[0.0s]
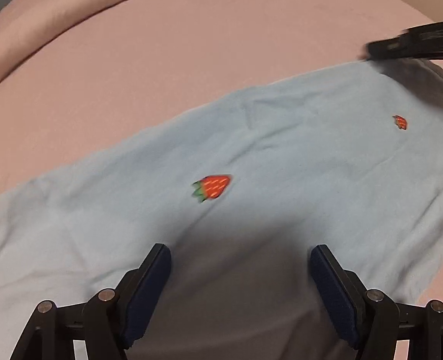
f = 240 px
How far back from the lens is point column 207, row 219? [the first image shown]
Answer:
5in
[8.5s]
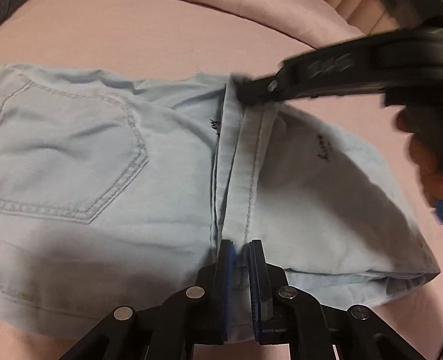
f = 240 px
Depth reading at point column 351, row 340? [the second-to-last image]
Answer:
2in
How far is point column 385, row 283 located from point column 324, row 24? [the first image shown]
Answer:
11in
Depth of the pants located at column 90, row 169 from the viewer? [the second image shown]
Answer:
6in
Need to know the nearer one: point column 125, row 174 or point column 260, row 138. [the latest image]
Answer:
point column 125, row 174
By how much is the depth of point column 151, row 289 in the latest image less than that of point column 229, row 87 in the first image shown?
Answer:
2in
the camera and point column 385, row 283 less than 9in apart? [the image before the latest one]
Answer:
yes
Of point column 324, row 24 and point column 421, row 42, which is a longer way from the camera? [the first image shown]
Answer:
point column 324, row 24
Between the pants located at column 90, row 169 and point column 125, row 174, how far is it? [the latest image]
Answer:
1in
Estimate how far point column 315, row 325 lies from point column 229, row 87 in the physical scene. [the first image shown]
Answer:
7in
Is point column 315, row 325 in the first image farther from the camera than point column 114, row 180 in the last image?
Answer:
no
